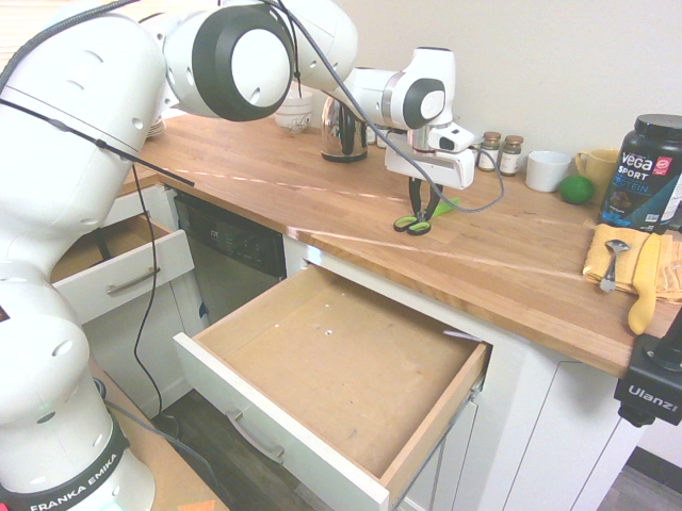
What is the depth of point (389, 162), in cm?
91.6
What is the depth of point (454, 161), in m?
0.80
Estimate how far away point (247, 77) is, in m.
0.38
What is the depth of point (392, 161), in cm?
90.9
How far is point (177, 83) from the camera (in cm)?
41.2
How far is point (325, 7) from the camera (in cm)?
48.6
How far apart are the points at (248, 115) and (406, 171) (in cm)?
54.2
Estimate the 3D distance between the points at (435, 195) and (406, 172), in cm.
7.9
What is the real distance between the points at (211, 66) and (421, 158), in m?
0.56
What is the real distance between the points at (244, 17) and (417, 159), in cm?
55.2
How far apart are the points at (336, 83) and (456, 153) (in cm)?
31.8
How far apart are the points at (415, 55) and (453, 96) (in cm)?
10.5
